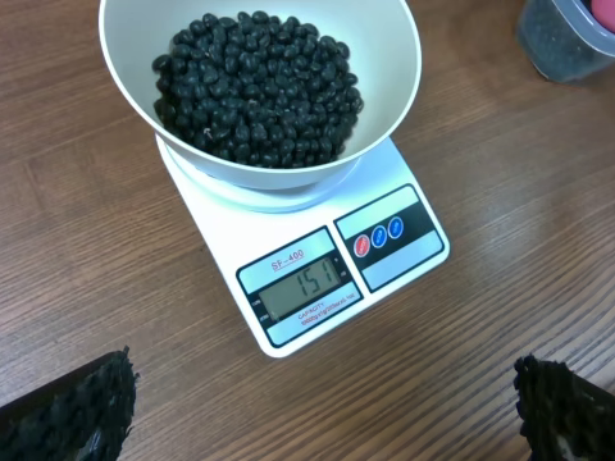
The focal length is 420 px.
Of pixel (235, 141) and pixel (528, 78), the lower depth value goes to pixel (235, 141).
Of pixel (578, 77) and pixel (427, 247), the lower depth value goes to pixel (427, 247).
Of pixel (130, 24) and pixel (323, 296), the lower depth value goes to pixel (130, 24).
Pixel (9, 26) appears at a camera distance of 30.9 centimeters.
In the real scene, pixel (578, 77) and pixel (528, 78) are separated by 4.3 centimeters, point to point.
